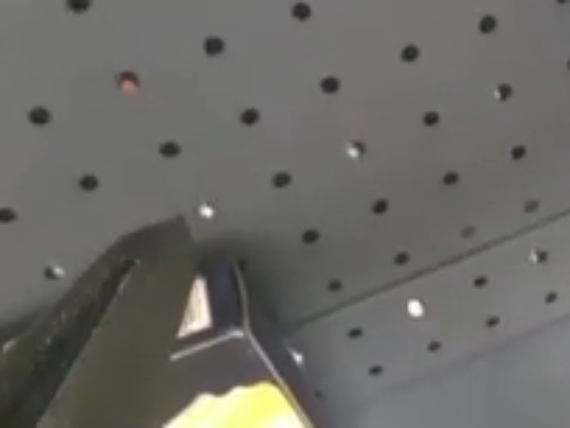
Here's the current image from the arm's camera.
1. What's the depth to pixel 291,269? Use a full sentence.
The distance from the camera to pixel 291,269 is 0.315 meters.
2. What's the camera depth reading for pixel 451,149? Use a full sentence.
Along the camera's viewing axis, pixel 451,149 is 0.294 meters out.
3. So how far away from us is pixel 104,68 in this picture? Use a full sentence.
Seen from the camera, pixel 104,68 lies at a depth of 0.256 meters.
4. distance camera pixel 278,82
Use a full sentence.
From the lens, pixel 278,82 is about 0.268 meters away.
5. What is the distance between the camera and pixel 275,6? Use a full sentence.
Seen from the camera, pixel 275,6 lies at a depth of 0.253 meters.
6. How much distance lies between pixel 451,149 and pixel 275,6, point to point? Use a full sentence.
The straight-line distance between pixel 451,149 and pixel 275,6 is 0.075 meters.
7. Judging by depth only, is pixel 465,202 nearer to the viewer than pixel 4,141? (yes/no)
no
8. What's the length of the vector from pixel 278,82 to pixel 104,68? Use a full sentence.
distance from pixel 278,82 to pixel 104,68 is roughly 0.045 meters
